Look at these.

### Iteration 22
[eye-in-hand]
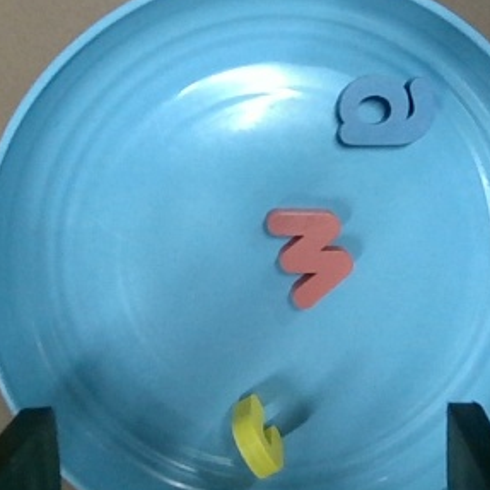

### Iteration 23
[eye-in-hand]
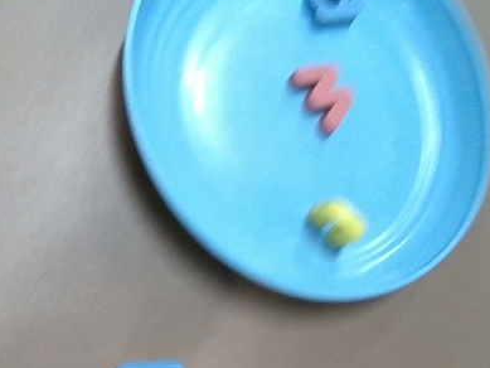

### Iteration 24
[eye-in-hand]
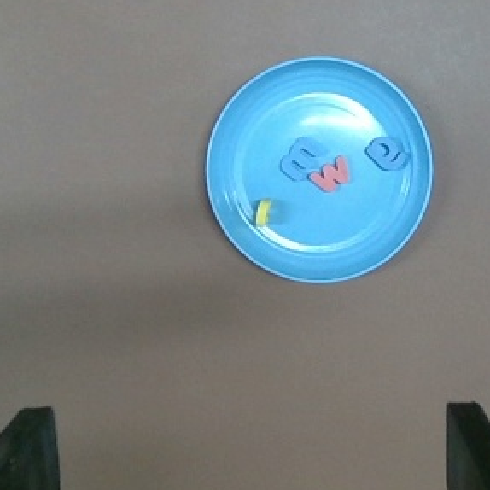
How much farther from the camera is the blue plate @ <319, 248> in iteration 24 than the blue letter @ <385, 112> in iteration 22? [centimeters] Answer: 37.0
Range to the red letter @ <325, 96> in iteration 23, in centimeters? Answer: 24.8
